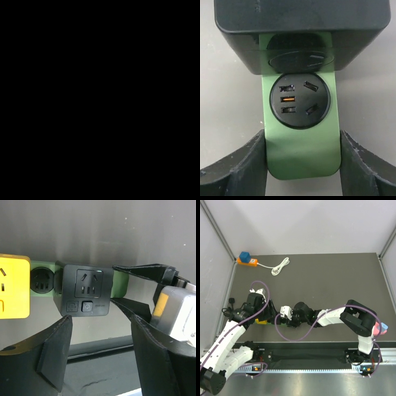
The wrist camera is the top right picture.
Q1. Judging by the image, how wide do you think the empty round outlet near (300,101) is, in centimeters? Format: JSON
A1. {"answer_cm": 3.5}

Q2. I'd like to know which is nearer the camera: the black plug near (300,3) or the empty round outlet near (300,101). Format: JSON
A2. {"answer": "black plug"}

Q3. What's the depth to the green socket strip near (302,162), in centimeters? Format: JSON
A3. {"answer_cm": 12.7}

